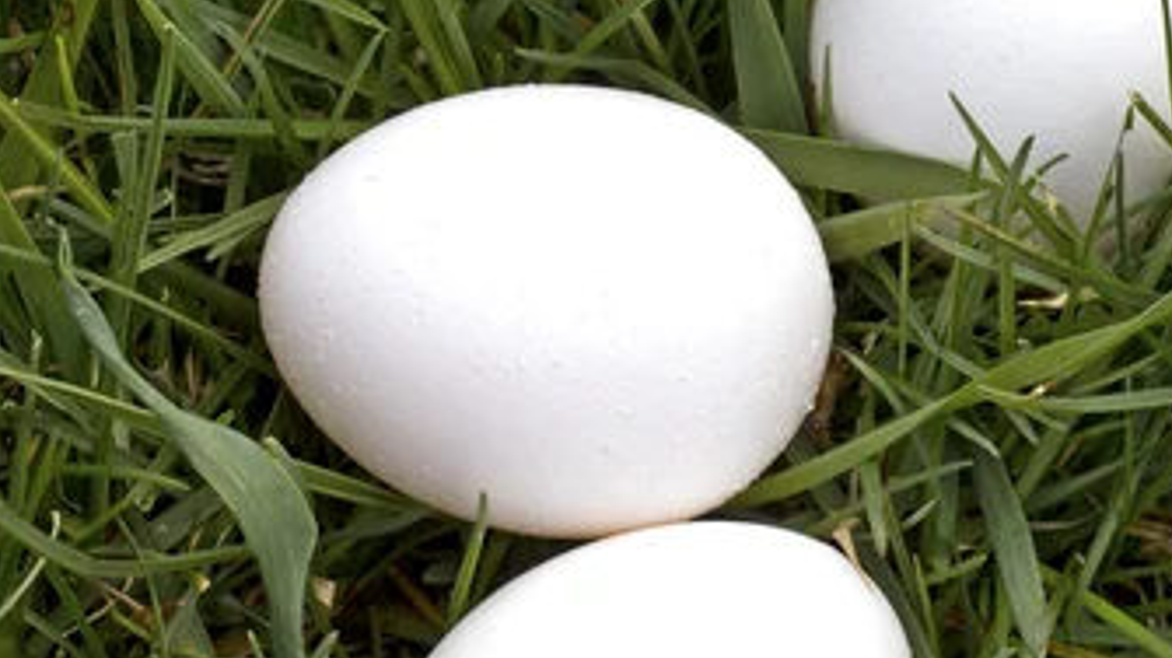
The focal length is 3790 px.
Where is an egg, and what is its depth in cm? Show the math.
Pixel: (554, 306)
Edge pixels: (260, 278), (827, 334)
Size in the image = sqrt((827 - 260)**2 + (334 - 278)**2) = 570 px
True size ~ 5.6 cm
Distance from the camera = focal length * true size / size in the image = 3790 * 5.6 / 570 = 37.2 cm
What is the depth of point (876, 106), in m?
0.403
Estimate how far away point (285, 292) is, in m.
0.377
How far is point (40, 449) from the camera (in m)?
0.390
